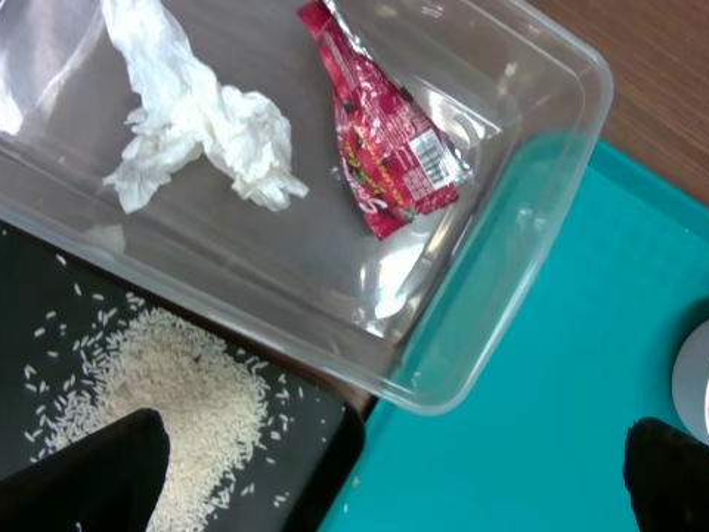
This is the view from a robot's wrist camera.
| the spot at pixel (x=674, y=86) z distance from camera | 32 centimeters |
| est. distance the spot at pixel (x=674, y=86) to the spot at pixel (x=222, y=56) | 31 centimeters |
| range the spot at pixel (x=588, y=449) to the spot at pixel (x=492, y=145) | 22 centimeters |
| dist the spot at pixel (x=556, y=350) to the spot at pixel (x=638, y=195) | 12 centimeters |
